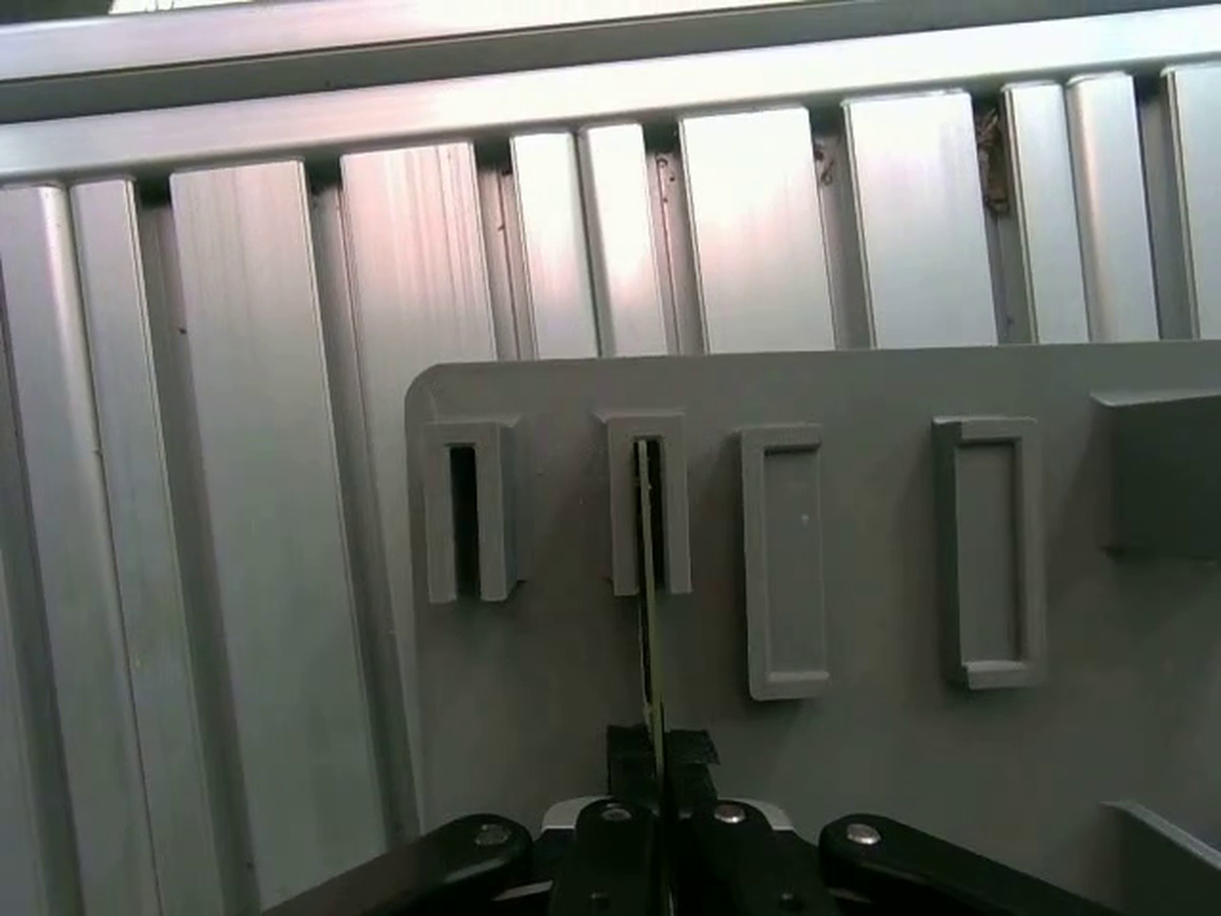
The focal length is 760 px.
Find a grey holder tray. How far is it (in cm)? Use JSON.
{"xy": [943, 600], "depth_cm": 16.9}
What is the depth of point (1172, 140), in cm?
18.0
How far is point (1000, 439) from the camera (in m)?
0.160
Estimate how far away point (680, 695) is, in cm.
16.9
